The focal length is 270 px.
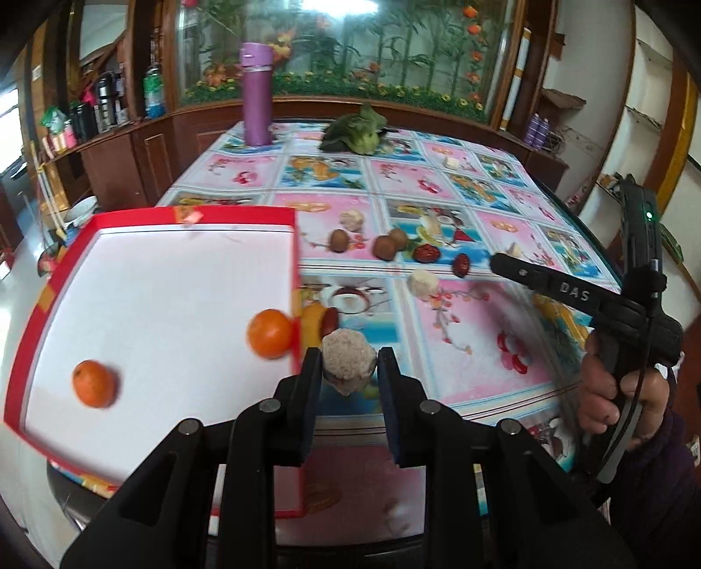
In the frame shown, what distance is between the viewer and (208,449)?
0.061 m

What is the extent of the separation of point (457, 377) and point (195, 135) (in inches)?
59.71

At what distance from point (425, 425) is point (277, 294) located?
6.81 inches

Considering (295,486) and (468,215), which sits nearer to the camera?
(295,486)

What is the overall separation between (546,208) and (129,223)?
74.6cm

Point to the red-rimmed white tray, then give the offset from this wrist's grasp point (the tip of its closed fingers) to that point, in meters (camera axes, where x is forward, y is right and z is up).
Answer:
(167, 280), offset (0.074, -0.163, 0.042)

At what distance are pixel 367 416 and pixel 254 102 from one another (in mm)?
540

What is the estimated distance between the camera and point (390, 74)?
1054 millimetres

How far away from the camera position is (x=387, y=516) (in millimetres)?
116

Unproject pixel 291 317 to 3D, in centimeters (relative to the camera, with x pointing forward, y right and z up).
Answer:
(18.3, -3.9, -2.0)

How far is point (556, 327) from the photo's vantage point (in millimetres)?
232

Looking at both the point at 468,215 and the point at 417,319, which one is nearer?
the point at 417,319

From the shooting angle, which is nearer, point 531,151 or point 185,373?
point 185,373

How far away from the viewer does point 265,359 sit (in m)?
0.177

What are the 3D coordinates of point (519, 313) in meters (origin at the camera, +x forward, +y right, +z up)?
(0.241, 0.180, -0.025)

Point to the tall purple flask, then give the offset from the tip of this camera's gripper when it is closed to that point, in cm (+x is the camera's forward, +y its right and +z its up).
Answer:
(257, 94), offset (26.4, -17.1, 40.5)

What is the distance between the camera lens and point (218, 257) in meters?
0.237

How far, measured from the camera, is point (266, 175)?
0.377 metres

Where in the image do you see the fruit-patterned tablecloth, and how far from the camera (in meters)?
(460, 315), 0.230 meters

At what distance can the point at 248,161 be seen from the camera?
0.414m
